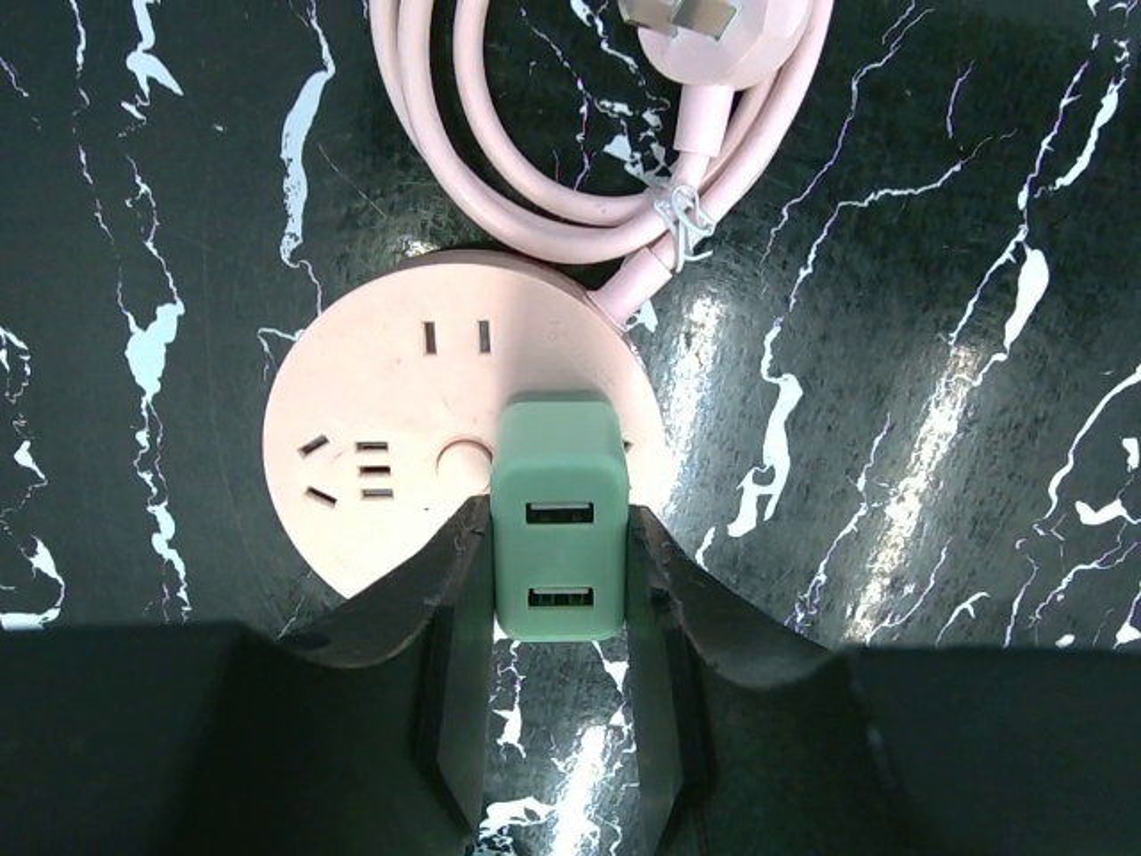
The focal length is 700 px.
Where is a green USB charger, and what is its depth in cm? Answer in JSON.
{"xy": [560, 480], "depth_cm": 12.7}
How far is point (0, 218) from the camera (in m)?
0.177
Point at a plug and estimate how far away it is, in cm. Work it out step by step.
Pixel: (703, 43)
Edge pixels: (642, 45), (796, 45)
Apparent span = 796 - 642 = 154 px
True span ≈ 3.3 cm
Distance from the camera = focal length * true span / apparent span = 700 * 3.3 / 154 = 15.0 cm
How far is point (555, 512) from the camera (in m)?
0.129
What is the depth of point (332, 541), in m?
0.178
